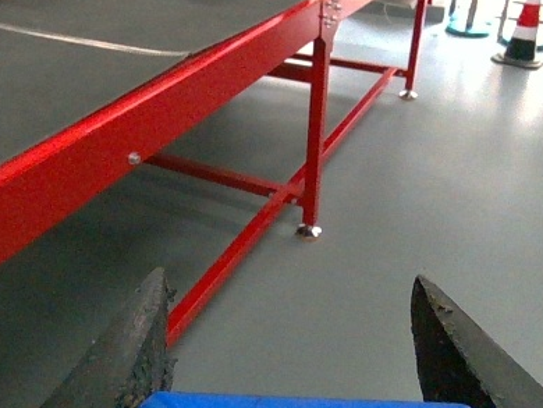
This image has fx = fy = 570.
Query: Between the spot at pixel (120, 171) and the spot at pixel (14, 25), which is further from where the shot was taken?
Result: the spot at pixel (14, 25)
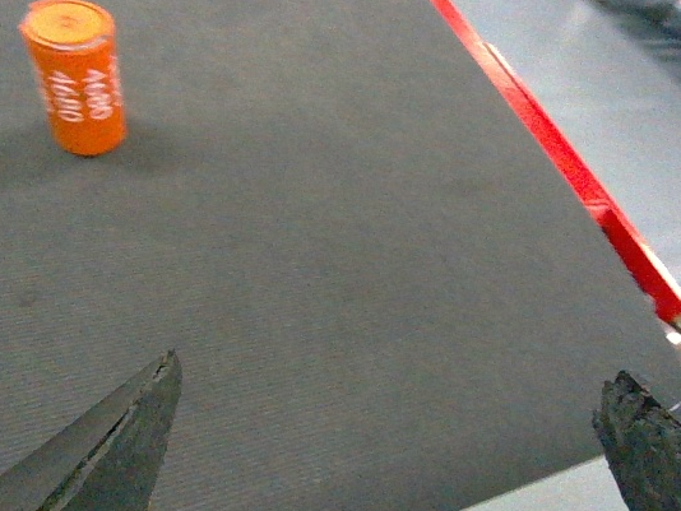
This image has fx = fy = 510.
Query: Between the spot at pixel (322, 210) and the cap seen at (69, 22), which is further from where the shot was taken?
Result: the spot at pixel (322, 210)
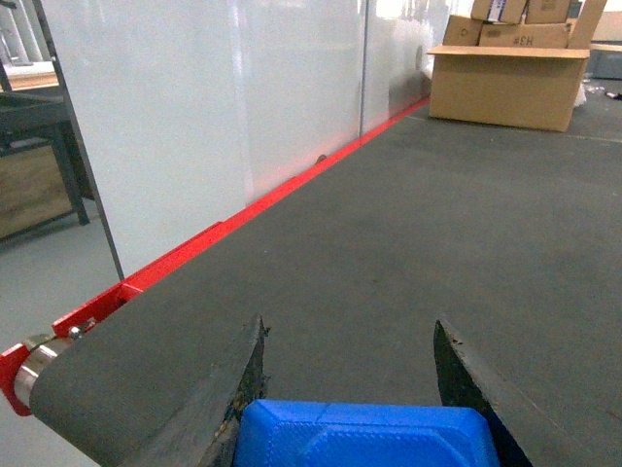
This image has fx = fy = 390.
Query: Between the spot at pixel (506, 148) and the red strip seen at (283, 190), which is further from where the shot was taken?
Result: the spot at pixel (506, 148)
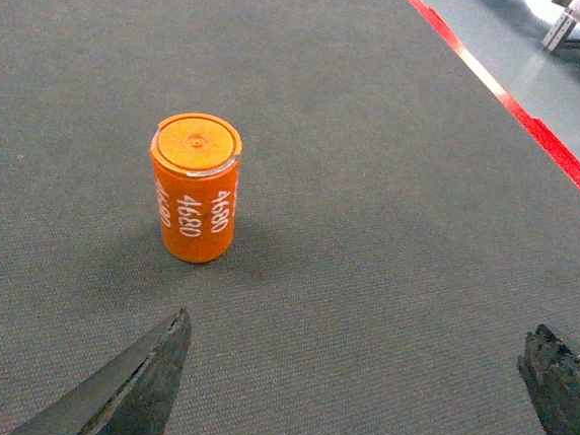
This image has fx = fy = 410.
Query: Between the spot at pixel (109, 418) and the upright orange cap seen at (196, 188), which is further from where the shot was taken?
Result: the upright orange cap seen at (196, 188)
